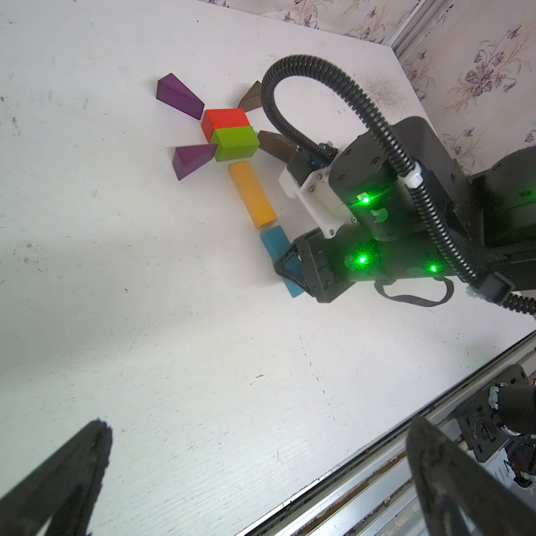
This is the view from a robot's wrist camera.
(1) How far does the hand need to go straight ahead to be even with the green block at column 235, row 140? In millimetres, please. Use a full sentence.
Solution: Along where the gripper points, the separation between its tips and the green block at column 235, row 140 is 373 millimetres.
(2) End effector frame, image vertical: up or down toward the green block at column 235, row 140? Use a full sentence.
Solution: To be aimed dead at the green block at column 235, row 140, I should move in my camera view up.
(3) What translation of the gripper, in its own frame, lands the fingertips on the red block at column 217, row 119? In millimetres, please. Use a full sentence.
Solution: The move that takes the tool tip to the red block at column 217, row 119, in its own frame, is 55 millimetres left, 66 millimetres up and 383 millimetres forward.
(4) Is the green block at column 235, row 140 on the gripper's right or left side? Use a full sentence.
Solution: The lateral correction needed for the green block at column 235, row 140 is to the left.
